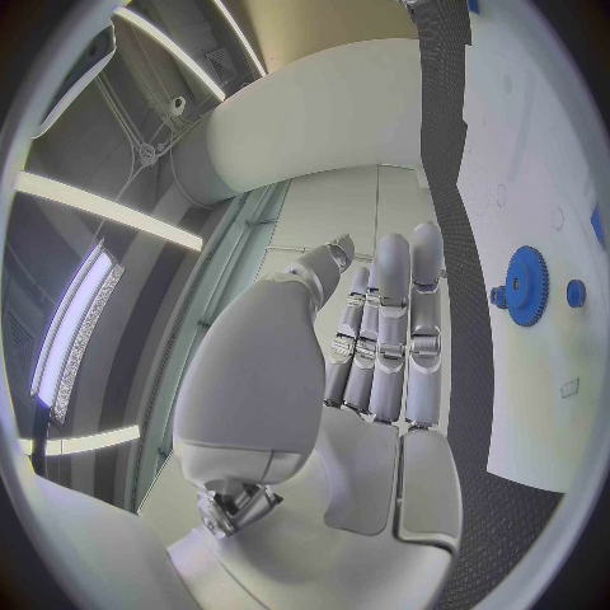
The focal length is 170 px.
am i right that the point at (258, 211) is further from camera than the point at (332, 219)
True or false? true
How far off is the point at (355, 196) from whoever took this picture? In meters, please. Along the camera's viewing axis, the point at (355, 196) is 1.36 m out.
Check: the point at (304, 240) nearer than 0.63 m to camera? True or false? false
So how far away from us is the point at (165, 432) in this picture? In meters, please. The depth of the point at (165, 432) is 1.17 m.
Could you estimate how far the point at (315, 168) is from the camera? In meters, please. The z-distance from the camera to the point at (315, 168) is 1.24 m.
